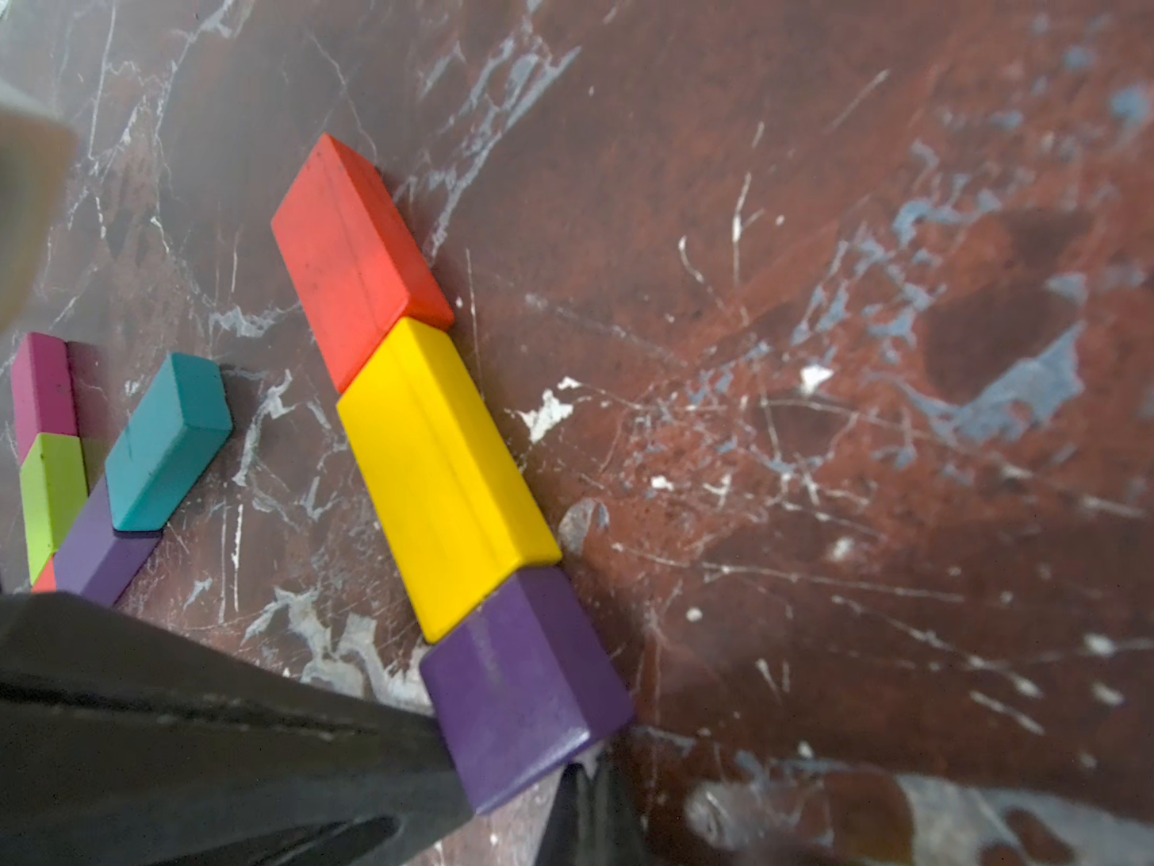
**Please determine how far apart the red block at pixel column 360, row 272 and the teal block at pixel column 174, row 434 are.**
Straight line: 9.6 cm.

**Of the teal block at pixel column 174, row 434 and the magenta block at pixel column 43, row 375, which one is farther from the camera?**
The magenta block is the farther one.

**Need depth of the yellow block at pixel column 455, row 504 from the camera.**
About 10.4 cm.

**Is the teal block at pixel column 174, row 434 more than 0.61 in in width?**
Yep.

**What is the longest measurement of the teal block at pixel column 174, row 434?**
6.6 cm.

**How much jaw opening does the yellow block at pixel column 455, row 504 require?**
It measures about 3.1 cm.

